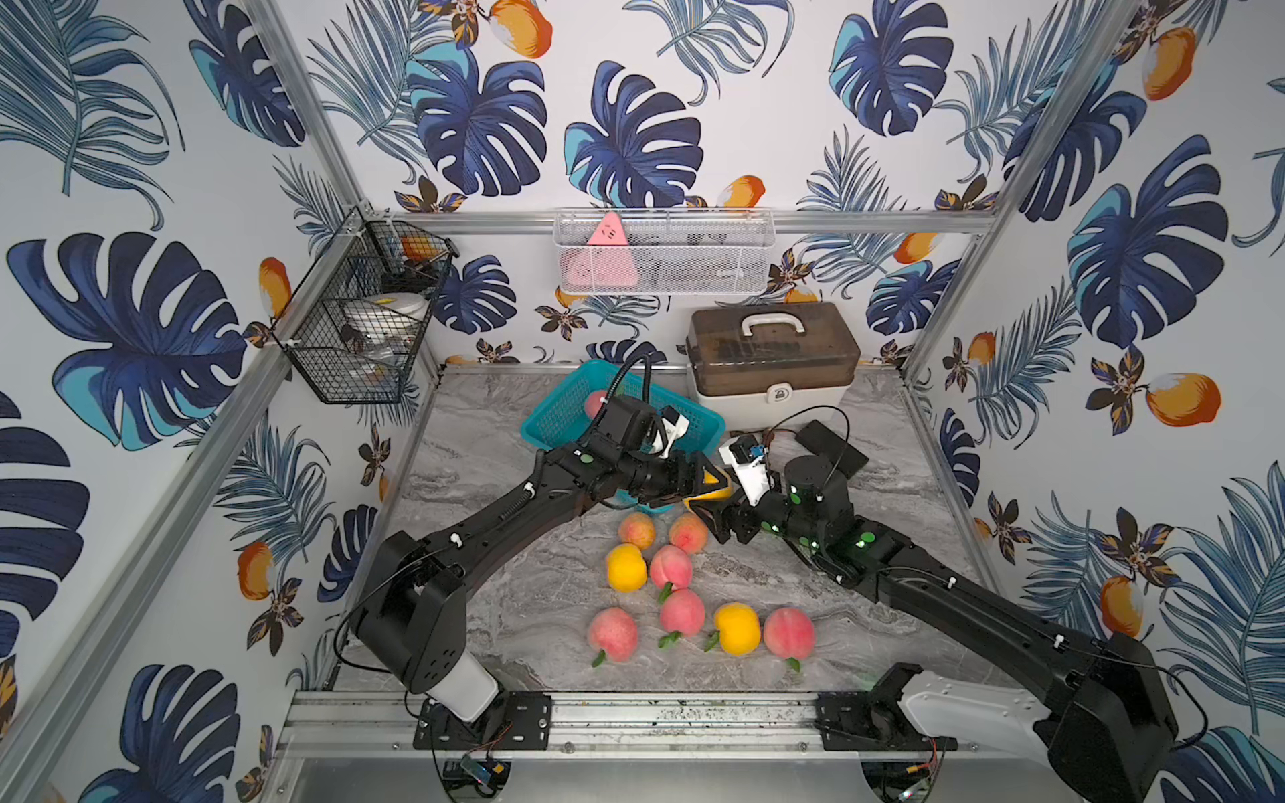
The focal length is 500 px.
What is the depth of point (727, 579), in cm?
90.5
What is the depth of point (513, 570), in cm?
91.7
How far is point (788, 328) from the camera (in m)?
1.02
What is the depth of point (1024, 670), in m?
0.45
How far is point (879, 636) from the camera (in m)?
0.84
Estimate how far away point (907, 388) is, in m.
1.24
